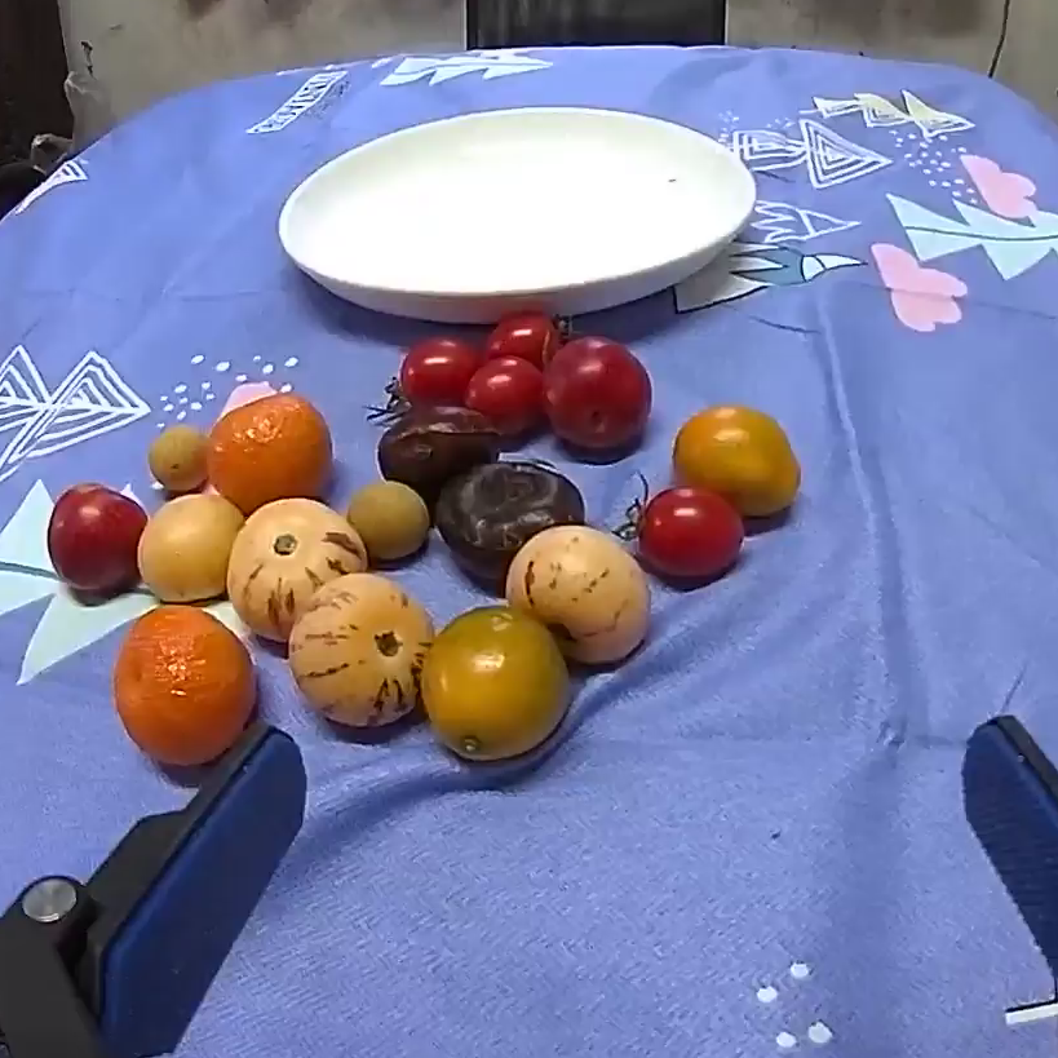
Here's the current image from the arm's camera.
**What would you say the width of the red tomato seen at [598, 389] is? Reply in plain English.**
I'd estimate 37 mm.

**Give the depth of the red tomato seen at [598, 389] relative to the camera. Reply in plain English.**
Looks like 272 mm.

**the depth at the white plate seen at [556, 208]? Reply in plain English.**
It's about 430 mm away.

